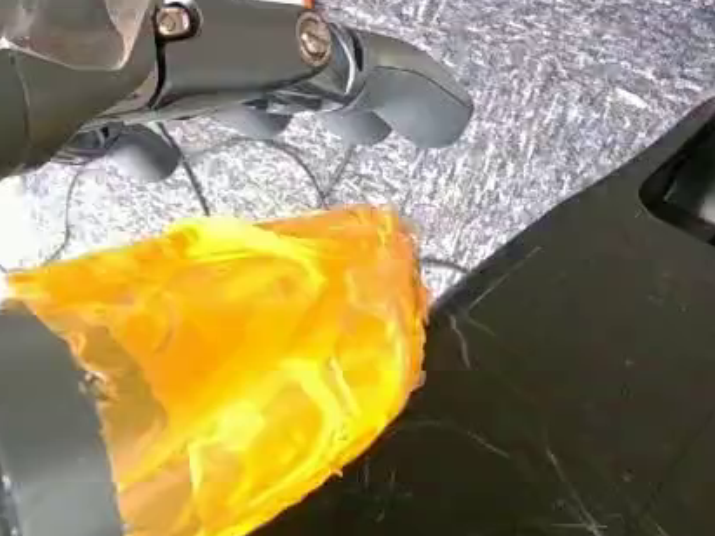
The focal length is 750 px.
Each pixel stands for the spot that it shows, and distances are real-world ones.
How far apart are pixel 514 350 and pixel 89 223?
3.252 feet

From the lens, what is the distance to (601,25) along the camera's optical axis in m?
0.626

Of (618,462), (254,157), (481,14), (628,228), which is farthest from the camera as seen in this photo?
(254,157)

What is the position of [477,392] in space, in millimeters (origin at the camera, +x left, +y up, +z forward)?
(-19, -20, 123)

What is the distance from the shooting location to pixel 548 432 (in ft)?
0.387

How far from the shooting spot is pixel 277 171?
840mm

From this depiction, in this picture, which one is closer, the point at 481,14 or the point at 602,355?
the point at 602,355

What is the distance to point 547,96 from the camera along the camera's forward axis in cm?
65.7

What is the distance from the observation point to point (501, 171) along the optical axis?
2.259 ft

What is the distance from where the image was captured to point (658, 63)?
0.606m

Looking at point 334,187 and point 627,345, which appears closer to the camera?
point 627,345

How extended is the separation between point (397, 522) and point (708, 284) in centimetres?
7.9

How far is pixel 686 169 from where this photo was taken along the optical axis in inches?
8.09

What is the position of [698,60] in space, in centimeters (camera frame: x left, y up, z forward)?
(-24.9, 15.3, 59.2)

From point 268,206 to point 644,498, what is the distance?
0.762 m

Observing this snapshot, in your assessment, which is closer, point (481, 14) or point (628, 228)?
point (628, 228)

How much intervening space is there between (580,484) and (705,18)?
56.4cm

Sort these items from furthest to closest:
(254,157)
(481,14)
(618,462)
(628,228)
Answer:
(254,157) → (481,14) → (628,228) → (618,462)

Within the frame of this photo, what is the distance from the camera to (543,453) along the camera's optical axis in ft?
0.379

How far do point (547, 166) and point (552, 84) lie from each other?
67 millimetres

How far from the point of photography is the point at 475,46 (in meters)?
0.688

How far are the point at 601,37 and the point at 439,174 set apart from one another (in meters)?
0.179

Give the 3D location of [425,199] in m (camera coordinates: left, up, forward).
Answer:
(-0.062, 0.065, 0.736)
